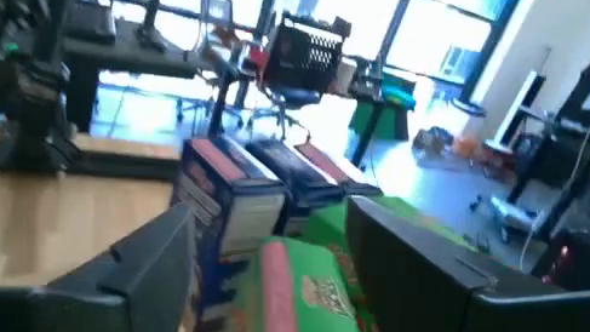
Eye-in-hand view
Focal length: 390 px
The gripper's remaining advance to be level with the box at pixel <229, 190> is 111 millimetres.
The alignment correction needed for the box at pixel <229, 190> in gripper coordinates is 16 millimetres left and 51 millimetres down.
